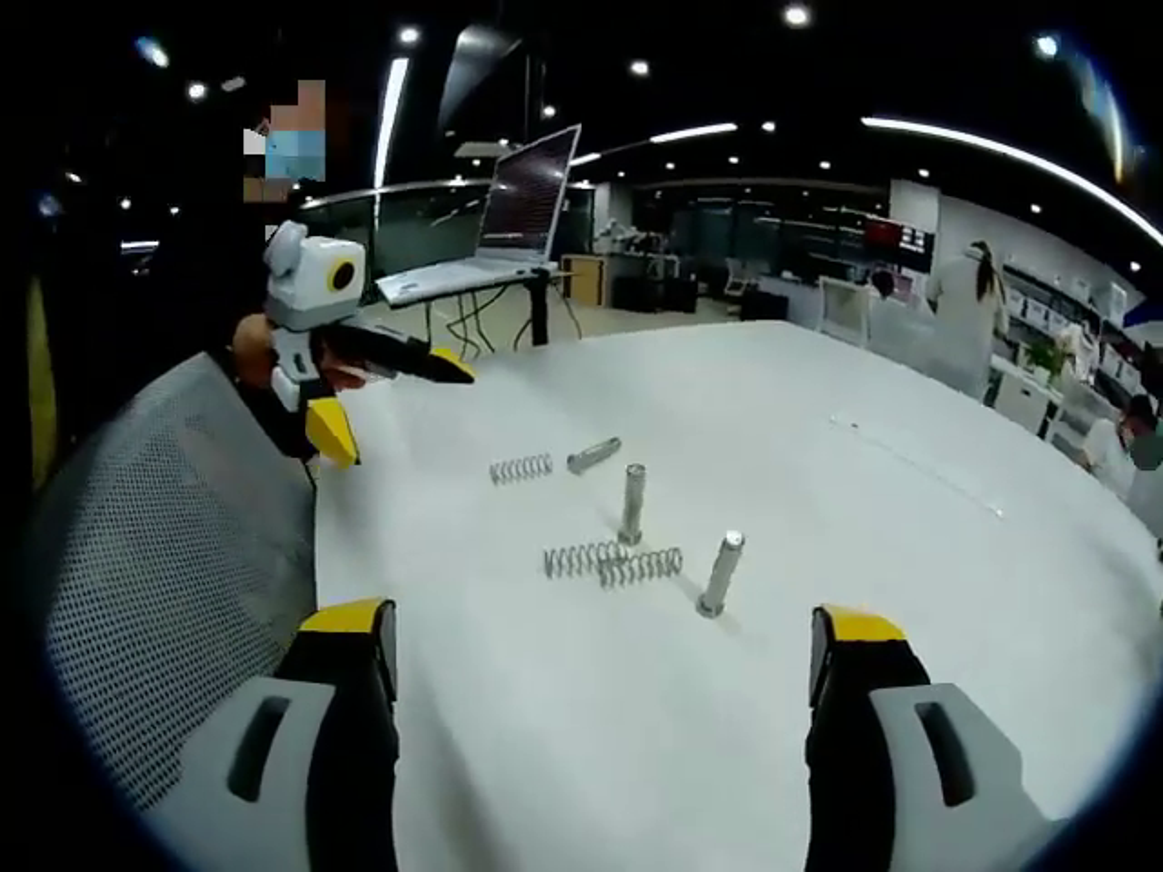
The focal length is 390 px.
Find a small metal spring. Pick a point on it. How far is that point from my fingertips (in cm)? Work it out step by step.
Where the fingertips would meet: at (607, 619), depth ≈ 12.5 cm
Small metal spring: at (575, 558), depth ≈ 24.3 cm
Forward = object depth - fingertip depth = 24.3 - 12.5 = 11.8 cm
Right of the fingertips ≈ -1.8 cm
Down from the fingertips ≈ 1.3 cm
Total distance = √(forward² + right² + down²) = √(11.8² + (-1.8)² + 1.3²) = 12.0 cm
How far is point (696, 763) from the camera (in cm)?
12.5
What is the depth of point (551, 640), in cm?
18.8
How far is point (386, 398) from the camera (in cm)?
46.8
